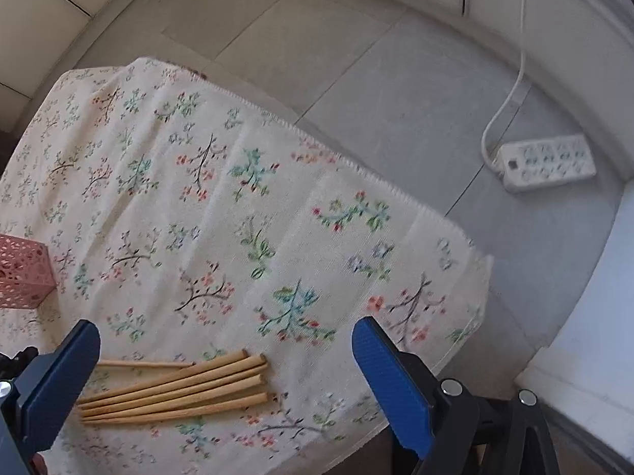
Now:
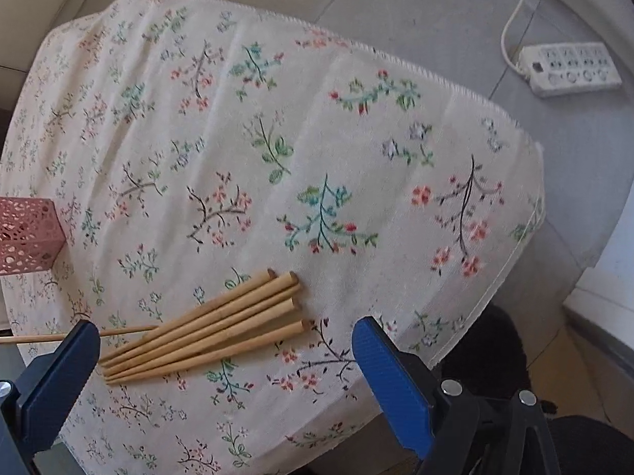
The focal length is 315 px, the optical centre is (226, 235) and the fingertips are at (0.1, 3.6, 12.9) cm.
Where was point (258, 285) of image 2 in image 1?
[232, 361]
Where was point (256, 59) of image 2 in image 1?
[254, 164]
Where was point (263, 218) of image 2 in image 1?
[242, 307]
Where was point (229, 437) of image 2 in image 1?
out of view
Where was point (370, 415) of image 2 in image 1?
[318, 472]
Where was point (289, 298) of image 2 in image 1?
[257, 374]
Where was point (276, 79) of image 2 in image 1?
[269, 187]
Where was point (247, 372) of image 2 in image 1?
[215, 429]
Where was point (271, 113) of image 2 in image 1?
[260, 218]
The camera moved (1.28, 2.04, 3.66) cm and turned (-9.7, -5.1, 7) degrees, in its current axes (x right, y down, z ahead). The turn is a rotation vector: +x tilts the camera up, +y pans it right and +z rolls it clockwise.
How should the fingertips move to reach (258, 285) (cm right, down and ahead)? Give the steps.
Match in image 1: (232, 361)
Lens distortion: too large to triangulate
Estimated depth ≈ 18.7 cm
Right of the camera = (x − centre x) × depth ÷ focal length = (258 − 226) × 18.7 ÷ 315 = 1.9 cm
Down from the camera = (y − centre y) × depth ÷ focal length = (285 − 235) × 18.7 ÷ 315 = 3.0 cm
Offset = (right, down, depth) − fingertips = (1.9, 3.0, 18.7) − (0.1, 3.6, 12.9) = (1.8, -0.6, 5.8) cm
Between the fingers? no
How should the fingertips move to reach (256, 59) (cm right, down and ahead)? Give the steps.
Match in image 1: (254, 164)
Lens distortion: too large to triangulate
Estimated depth ≈ 18.6 cm
Right of the camera ≈ 2.0 cm
Down from the camera ≈ -11.8 cm
Offset = (right, down, depth) − fingertips = (2.0, -11.8, 18.6) − (0.1, 3.6, 12.9) = (1.9, -15.4, 5.7) cm
Between the fingers? no
